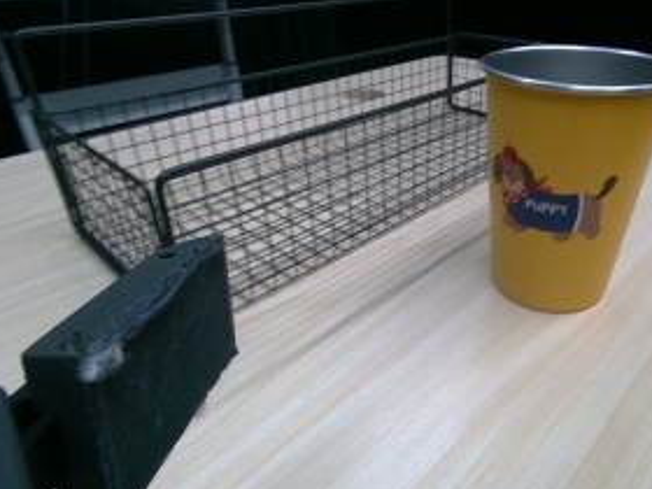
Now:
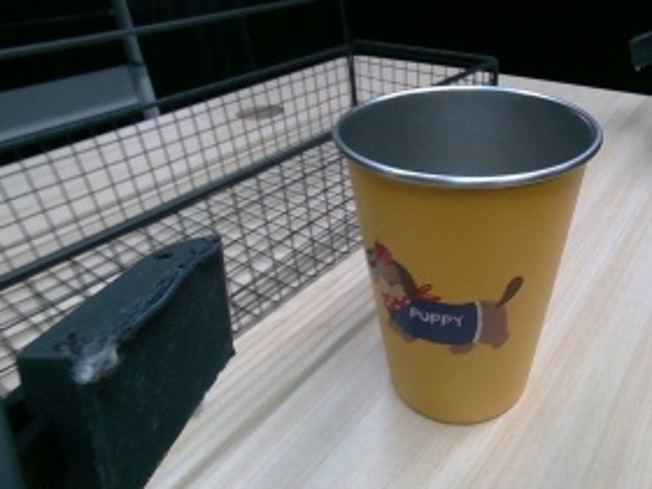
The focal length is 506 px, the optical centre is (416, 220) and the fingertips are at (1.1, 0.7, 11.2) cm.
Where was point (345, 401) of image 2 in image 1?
[455, 291]
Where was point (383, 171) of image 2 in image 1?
[517, 81]
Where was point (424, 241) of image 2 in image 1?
[547, 138]
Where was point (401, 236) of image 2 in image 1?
[528, 136]
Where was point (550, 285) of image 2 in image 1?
[637, 192]
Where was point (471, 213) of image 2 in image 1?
[583, 116]
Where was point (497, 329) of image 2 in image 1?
[592, 221]
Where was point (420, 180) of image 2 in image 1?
[547, 87]
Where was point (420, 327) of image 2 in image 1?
[532, 217]
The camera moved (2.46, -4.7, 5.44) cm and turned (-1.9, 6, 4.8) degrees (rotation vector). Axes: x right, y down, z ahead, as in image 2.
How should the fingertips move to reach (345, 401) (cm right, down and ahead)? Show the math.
In image 1: (455, 291)
Lens distortion: small
Without the rotation = (455, 291) rotated by (1.9, -6, -4.8) degrees = (407, 273)
Parallax in y = 273 - 401 = -128 px
Pixels from centre = 273 - 220 = 53 px
Depth = (focal length · move down - pixels from centre · move ahead) / parallax = (506 · (-4.7) - 53 · 5.44) / (-128) = (-2378.2 - 288.32) / (-128) = -2666.52 / (-128) = 20.8 cm
Right of the camera = (x - centre x) · depth / focal length = (345 - 416) · 20.8 / 506 = -2.9 cm
Down from the camera = (y - centre y) · depth / focal length = (401 - 220) · 20.8 / 506 = 7.4 cm
Offset = (right, down, depth) - fingertips = (-2.9, 7.4, 20.8) - (1.1, 0.7, 11.2) = (-4.0, 6.7, 9.6) cm
Would closing now pinch that exact spot? no
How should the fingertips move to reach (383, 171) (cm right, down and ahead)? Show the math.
In image 1: (517, 81)
Lens distortion: small
Without the rotation = (517, 81) rotated by (1.9, -6, -4.8) degrees = (451, 59)
Parallax in y = 59 - 171 = -112 px
Pixels from centre = 59 - 220 = -161 px
Depth = (focal length · move down - pixels from centre · move ahead) / parallax = (506 · (-4.7) - (-161) · 5.44) / (-112) = (-2378.2 - (-875.84)) / (-112) = -1502.36 / (-112) = 13.4 cm
Right of the camera = (x - centre x) · depth / focal length = (383 - 416) · 13.4 / 506 = -0.9 cm
Down from the camera = (y - centre y) · depth / focal length = (171 - 220) · 13.4 / 506 = -1.3 cm
Offset = (right, down, depth) - fingertips = (-0.9, -1.3, 13.4) - (1.1, 0.7, 11.2) = (-2.0, -2.0, 2.2) cm
Would closing now pinch that exact spot? no
